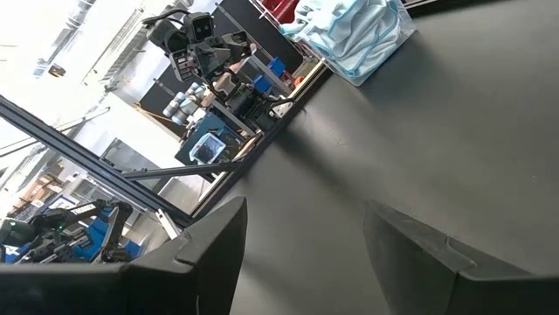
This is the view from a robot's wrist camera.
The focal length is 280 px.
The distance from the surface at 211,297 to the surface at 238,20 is 4.39 meters.
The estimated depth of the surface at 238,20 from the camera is 3.95 meters.
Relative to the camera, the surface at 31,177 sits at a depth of 3.80 meters.
